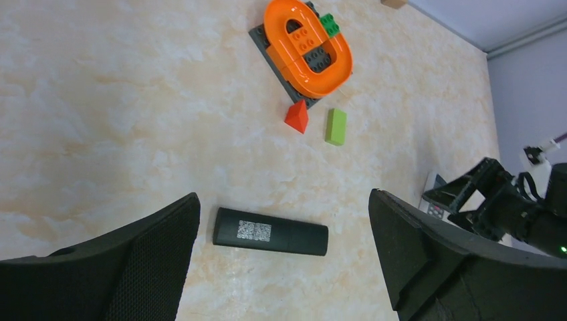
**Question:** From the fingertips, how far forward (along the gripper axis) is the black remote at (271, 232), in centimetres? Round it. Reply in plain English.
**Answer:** Moving straight along its axis, the tool tip reaches the level of the black remote at (271, 232) after 7 cm.

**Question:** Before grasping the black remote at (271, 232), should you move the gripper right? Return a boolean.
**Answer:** false

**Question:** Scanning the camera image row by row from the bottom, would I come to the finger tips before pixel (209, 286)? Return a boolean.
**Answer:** False.

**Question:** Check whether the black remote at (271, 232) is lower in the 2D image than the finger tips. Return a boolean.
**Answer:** True.

